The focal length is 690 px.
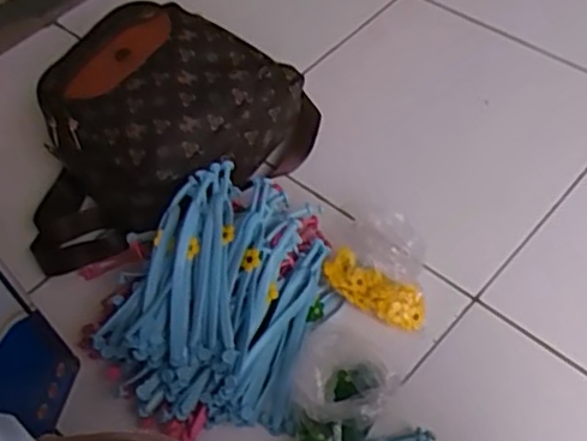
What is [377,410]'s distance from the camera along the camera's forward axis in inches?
24.07

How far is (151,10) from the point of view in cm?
83.0

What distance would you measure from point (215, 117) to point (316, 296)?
0.727 ft

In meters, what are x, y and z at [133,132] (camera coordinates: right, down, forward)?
(-0.170, -0.093, 0.741)

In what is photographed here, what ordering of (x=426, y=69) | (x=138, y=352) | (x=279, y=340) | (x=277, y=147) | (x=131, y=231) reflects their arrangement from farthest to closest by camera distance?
(x=426, y=69) > (x=277, y=147) > (x=131, y=231) > (x=279, y=340) > (x=138, y=352)

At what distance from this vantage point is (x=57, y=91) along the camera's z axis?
776mm

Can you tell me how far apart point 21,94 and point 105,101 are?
318 mm

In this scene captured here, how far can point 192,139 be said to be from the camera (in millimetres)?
750

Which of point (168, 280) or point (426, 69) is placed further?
point (426, 69)

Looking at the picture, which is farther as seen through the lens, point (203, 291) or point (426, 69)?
point (426, 69)

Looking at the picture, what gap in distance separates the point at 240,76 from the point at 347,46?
0.28 m

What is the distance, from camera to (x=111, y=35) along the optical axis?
0.83m

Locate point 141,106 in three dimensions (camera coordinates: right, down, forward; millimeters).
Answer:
(-163, -122, 745)

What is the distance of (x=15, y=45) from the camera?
1032mm

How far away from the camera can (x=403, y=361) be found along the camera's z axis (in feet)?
2.35

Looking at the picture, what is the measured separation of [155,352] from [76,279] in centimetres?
20.1

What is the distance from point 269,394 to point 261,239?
6.10 inches

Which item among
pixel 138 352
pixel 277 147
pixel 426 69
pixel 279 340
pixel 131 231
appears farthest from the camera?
pixel 426 69

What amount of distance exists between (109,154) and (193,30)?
0.552 ft

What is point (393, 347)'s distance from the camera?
2.354 ft

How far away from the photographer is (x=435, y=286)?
0.74 meters

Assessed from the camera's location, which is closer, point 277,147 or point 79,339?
point 79,339

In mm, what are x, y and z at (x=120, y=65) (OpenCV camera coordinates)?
(-195, -175, 789)
